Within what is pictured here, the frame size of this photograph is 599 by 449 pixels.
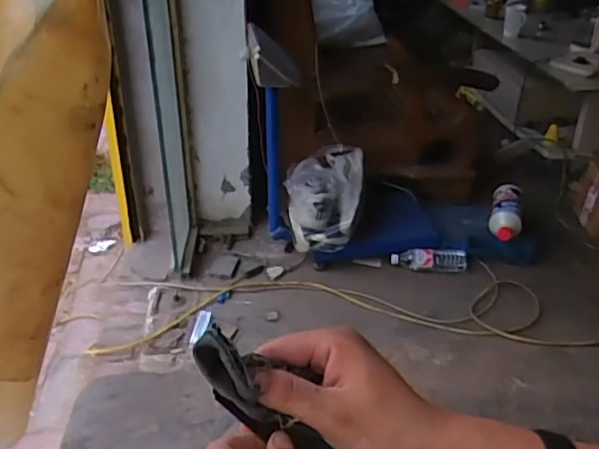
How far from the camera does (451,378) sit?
145.7 centimetres

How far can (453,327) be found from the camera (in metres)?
1.624

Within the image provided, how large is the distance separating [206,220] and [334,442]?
5.434 feet

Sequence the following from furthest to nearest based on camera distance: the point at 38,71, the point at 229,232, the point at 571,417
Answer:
the point at 229,232, the point at 571,417, the point at 38,71

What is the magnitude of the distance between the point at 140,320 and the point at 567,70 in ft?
5.740

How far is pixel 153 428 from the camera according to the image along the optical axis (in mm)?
1340

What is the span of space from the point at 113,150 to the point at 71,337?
1.911ft

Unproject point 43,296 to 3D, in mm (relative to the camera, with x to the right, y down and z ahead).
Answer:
(-403, 112, 933)

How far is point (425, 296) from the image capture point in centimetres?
171.2

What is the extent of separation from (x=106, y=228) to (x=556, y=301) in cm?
160.4

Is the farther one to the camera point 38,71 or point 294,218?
point 294,218

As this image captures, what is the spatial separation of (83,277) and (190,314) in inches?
24.32

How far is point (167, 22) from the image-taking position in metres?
1.487

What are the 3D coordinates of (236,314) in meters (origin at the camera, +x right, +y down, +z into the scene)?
(-0.175, 0.250, 1.634)

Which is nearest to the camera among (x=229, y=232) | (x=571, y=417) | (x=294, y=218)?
(x=571, y=417)

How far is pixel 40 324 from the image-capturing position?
0.956 metres

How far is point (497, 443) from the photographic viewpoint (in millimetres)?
348

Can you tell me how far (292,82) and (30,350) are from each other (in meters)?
0.865

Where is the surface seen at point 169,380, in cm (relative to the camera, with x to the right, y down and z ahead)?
(-31.8, 38.4, 145.8)

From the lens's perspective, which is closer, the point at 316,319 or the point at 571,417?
the point at 571,417

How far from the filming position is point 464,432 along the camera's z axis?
346mm

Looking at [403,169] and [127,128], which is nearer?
[127,128]

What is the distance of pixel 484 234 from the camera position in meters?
1.873
